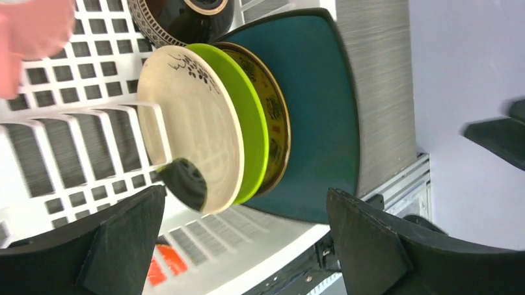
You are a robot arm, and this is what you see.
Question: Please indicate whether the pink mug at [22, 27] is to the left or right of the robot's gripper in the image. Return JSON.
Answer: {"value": "left"}

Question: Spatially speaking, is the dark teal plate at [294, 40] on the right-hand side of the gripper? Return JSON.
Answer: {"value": true}

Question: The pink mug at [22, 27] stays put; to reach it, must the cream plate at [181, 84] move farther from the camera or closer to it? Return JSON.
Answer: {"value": "closer"}

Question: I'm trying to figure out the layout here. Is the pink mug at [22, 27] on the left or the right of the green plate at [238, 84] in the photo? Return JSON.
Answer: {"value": "left"}

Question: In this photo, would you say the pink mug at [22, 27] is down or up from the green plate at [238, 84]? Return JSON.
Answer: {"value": "up"}

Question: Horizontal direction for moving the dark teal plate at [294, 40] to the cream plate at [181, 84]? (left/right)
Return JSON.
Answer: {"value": "left"}

